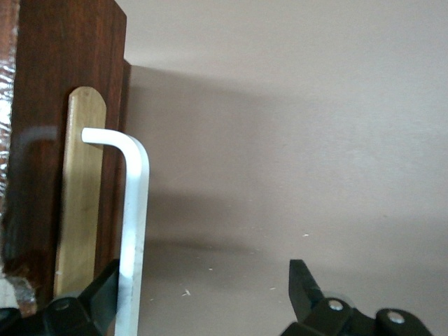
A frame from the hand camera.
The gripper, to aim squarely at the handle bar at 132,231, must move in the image up.
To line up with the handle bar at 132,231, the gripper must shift left.
